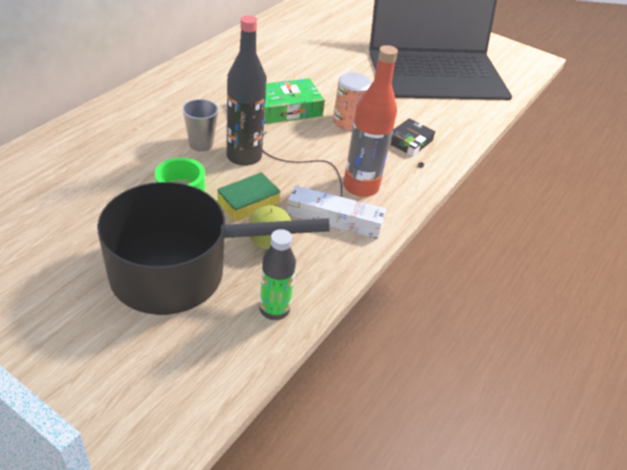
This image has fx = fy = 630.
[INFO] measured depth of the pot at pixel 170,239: 1127 mm
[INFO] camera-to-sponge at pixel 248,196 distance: 1187 mm
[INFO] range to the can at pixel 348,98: 1374 mm
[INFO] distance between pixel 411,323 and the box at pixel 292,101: 1115 mm
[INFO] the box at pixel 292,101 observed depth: 1417 mm
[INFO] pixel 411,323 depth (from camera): 2260 mm
